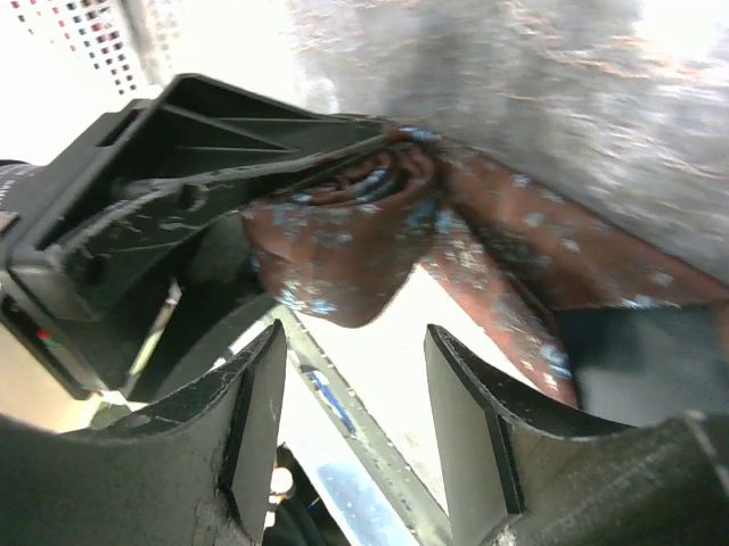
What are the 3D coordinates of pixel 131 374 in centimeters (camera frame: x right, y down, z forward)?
(-7.6, 3.3, 14.6)

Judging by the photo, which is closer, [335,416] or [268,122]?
[268,122]

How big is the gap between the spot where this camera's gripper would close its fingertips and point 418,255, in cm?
4.1

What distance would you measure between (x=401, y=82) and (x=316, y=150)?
0.143ft

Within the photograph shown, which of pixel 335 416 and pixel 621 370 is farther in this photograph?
pixel 335 416

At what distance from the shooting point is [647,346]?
0.413ft

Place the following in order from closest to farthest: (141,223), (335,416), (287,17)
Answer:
(141,223) → (287,17) → (335,416)

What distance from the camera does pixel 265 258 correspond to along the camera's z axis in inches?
5.94

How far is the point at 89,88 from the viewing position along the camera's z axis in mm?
446

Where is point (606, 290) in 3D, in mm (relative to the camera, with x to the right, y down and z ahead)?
(71, 5, 128)

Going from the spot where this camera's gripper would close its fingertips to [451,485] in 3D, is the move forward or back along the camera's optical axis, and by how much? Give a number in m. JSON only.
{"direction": "back", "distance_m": 0.042}

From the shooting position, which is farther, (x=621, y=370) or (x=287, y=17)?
(x=287, y=17)

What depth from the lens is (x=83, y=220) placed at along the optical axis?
0.377 ft

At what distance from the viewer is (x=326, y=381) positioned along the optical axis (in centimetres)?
43.2

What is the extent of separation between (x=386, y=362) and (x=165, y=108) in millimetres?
201

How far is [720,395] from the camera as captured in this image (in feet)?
0.374

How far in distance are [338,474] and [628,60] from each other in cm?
58.2

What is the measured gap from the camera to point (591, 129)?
0.369 feet

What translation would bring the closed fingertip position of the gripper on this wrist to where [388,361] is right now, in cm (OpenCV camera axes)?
(1.9, 3.6, 13.9)

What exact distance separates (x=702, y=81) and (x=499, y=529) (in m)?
0.095

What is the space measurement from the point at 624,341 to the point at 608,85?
7.3cm

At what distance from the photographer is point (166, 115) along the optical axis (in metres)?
0.149

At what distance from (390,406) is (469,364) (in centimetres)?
23.1

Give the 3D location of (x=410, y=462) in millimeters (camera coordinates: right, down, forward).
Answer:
(38, 147, 345)

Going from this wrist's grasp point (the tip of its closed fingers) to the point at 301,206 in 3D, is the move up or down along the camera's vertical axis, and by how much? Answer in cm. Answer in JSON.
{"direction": "up", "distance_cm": 4.2}

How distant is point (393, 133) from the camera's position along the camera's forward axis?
6.46 inches

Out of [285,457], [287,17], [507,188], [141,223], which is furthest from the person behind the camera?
[285,457]
